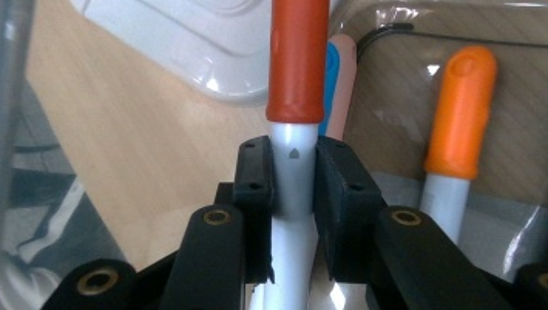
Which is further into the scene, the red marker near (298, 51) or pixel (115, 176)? pixel (115, 176)
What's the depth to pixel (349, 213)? approximately 7.7cm
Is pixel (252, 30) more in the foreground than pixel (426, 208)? no
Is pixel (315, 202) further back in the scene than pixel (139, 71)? no
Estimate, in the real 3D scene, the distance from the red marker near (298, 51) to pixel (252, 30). approximately 7.5cm
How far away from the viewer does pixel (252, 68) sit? approximately 16.0cm
